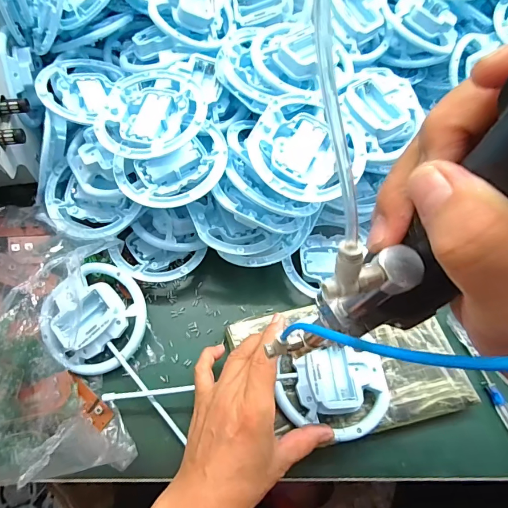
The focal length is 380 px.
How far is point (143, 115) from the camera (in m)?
0.350
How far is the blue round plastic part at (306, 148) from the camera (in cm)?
34.4
